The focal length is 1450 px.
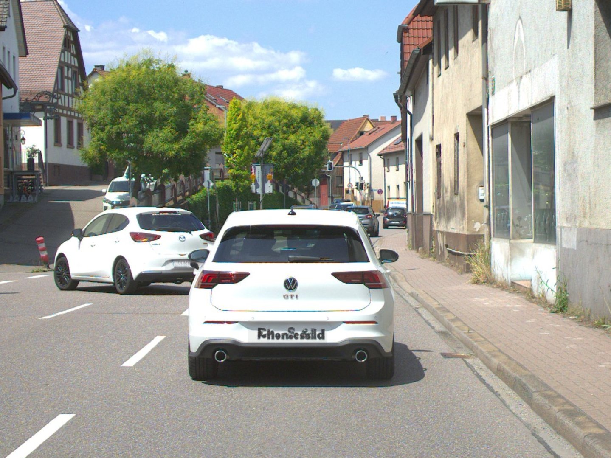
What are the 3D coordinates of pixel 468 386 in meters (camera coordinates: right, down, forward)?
(1.35, 1.29, 12.01)

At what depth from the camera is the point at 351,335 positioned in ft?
37.4

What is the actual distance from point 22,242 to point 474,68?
79.1ft

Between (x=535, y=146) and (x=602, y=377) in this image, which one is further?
(x=535, y=146)

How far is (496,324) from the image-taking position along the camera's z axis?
16503 mm

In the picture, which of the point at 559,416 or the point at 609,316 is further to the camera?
the point at 609,316

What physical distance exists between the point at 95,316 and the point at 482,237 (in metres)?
10.7

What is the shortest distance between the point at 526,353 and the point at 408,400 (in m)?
2.55

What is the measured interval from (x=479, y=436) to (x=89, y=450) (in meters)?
2.52

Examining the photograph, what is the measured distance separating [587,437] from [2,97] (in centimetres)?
4886

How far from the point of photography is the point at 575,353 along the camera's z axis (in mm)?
12938

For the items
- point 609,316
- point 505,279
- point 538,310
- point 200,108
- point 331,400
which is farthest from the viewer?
point 200,108

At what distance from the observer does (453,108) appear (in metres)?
32.9

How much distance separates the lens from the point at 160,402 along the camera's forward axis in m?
11.1

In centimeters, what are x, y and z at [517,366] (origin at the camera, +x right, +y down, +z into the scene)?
(181, 117, 1238)

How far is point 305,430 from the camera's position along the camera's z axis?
9.68m

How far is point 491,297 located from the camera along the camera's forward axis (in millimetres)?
20564

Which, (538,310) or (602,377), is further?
(538,310)

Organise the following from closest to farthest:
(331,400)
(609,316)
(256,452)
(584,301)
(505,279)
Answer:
(256,452)
(331,400)
(609,316)
(584,301)
(505,279)

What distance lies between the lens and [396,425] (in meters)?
9.84

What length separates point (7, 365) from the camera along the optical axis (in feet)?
43.3

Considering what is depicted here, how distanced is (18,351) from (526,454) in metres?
7.15

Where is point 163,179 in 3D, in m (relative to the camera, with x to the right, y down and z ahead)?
(-5.68, -1.97, 58.42)
